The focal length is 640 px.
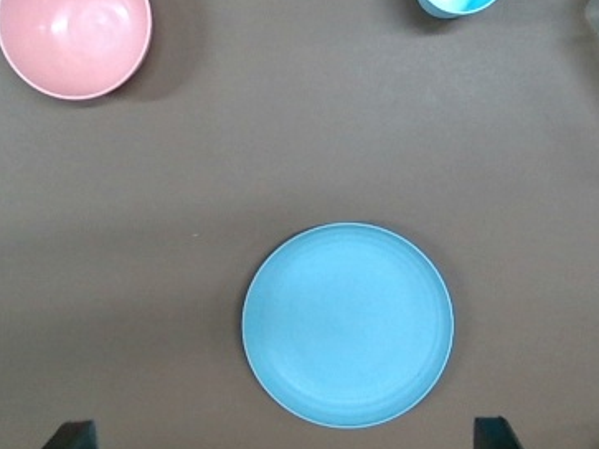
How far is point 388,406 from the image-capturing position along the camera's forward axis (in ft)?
2.066

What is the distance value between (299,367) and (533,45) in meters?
0.382

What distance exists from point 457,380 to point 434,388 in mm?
24

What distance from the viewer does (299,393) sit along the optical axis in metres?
0.636

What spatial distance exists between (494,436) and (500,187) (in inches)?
19.55

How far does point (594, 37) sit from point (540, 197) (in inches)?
6.22

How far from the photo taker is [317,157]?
2.000 ft

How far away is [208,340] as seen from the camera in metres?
0.642

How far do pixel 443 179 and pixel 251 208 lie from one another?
0.610 ft

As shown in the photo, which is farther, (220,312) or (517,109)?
(220,312)

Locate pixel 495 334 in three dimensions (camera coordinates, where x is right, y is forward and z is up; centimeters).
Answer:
(19.3, 62.2, -10.7)

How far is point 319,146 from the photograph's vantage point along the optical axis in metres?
0.608

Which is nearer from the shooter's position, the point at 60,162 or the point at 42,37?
the point at 42,37

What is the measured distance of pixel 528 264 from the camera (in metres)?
0.610

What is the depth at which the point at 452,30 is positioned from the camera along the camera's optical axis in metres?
0.584

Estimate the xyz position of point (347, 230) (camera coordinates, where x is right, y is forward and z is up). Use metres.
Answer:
(0.047, 0.614, -0.005)

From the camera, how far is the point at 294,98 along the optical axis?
603 millimetres

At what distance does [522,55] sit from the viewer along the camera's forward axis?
22.93 inches

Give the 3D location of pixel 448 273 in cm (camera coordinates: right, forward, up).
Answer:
(14.5, 61.7, -4.7)

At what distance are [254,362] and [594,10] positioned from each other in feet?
1.503
